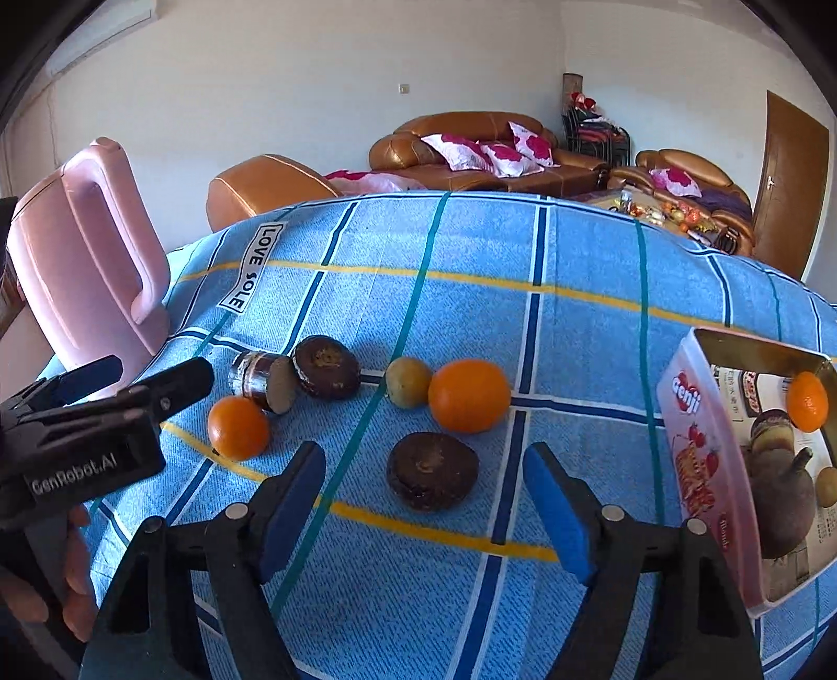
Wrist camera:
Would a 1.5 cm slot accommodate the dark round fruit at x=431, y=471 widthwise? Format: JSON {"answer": false}
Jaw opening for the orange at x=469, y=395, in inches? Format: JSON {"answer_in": 1.5}
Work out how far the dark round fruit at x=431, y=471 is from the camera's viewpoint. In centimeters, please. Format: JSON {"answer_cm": 12.0}
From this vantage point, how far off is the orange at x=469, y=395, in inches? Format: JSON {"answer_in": 5.6}
